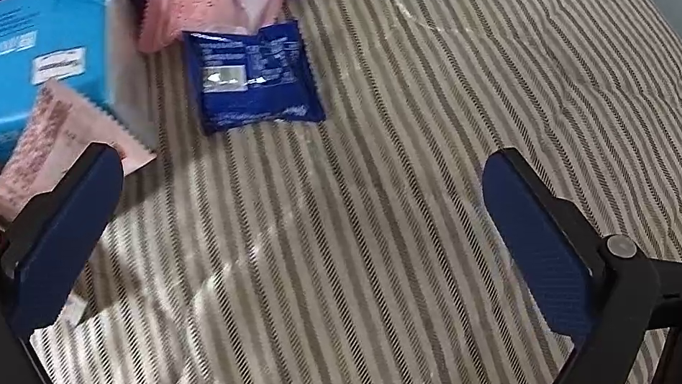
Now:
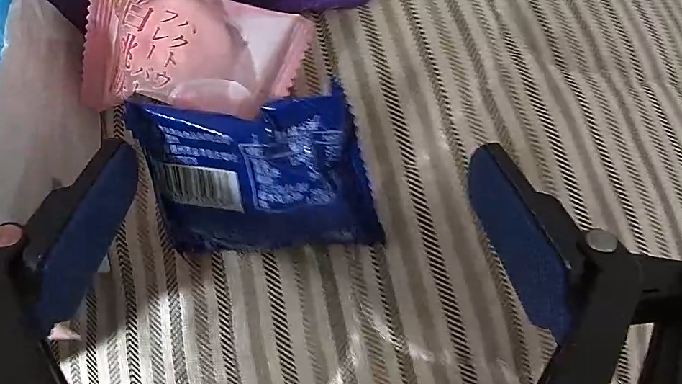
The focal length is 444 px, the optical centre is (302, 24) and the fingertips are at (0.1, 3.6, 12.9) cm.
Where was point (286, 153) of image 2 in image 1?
[271, 52]
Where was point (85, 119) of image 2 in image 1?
[141, 59]
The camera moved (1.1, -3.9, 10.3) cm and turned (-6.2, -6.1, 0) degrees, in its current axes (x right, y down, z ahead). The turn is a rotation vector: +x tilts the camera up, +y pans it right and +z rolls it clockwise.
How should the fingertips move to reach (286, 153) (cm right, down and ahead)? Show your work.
In image 1: (271, 52)
Lens distortion: small
Without the rotation = (271, 52) rotated by (6.2, 6.1, 0) degrees = (318, 4)
Shift in y = 4 - 153 = -149 px
Pixels from centre = 4 - 24 = -20 px
Depth = (focal length · move down - pixels from centre · move ahead) / shift = (444 · (-3.9) - (-20) · 10.3) / (-149) = (-1731.6 - (-206)) / (-149) = -1525.6 / (-149) = 10.2 cm
Right of the camera = (x - centre x) · depth / focal length = (286 - 302) · 10.2 / 444 = -0.4 cm
Down from the camera = (y - centre y) · depth / focal length = (153 - 24) · 10.2 / 444 = 3.0 cm
From the fingertips = (right, down, depth) - fingertips = (-0.4, 3.0, 10.2) - (0.1, 3.6, 12.9) = (-0.5, -0.6, -2.7) cm
Is that point where the fingertips would close? maybe
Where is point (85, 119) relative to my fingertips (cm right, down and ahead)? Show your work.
In image 1: (141, 59)
Lens distortion: large, but it mostly cancels out here
Without the rotation = (141, 59) rotated by (6.2, 6.1, 0) degrees = (193, 10)
Shift in y = 10 - 119 = -109 px
Pixels from centre = 10 - 24 = -14 px
Depth = (focal length · move down - pixels from centre · move ahead) / shift = (444 · (-3.9) - (-14) · 10.3) / (-109) = (-1731.6 - (-144.2)) / (-109) = -1587.4 / (-109) = 14.6 cm
Right of the camera ≈ -7.9 cm
Down from the camera ≈ 3.4 cm
From the fingertips = (right, down, depth) - fingertips = (-7.9, 3.4, 14.6) - (0.1, 3.6, 12.9) = (-8.0, -0.2, 1.7) cm
Is that point where the fingertips would close? no
